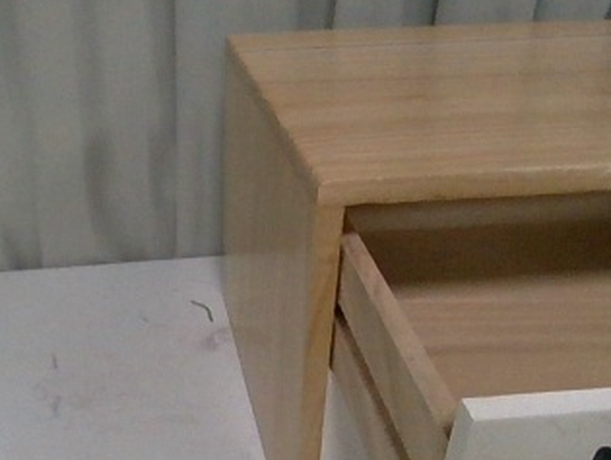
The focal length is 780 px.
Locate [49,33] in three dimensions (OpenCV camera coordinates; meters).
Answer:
(-0.181, -0.139, 0.539)

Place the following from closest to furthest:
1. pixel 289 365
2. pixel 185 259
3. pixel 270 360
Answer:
pixel 289 365 < pixel 270 360 < pixel 185 259

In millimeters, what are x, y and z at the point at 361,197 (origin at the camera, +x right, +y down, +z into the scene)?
(21, -12, 310)

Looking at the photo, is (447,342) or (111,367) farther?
(111,367)

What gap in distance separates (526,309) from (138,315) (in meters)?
0.298

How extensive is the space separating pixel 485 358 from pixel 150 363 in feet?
0.833

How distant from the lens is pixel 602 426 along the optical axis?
0.703 feet

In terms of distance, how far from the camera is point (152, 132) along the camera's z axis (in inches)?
23.49

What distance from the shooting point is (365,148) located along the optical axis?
0.338m

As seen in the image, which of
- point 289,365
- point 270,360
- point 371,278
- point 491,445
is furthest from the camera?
point 270,360

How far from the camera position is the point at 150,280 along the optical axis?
2.059ft

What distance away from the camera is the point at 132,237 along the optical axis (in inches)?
25.14

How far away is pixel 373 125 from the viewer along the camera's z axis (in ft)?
1.194

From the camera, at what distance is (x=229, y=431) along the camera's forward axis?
470mm

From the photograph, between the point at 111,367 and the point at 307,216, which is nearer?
the point at 307,216

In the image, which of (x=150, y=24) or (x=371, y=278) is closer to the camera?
(x=371, y=278)

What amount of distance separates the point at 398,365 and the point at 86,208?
418mm

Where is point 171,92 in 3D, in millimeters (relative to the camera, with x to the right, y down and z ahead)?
(-101, -103, 585)

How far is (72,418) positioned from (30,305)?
144 millimetres

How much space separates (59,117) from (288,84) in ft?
0.759

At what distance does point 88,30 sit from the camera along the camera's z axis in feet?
1.791

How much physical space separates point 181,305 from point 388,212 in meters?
0.204

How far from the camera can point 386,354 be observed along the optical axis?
0.268 meters
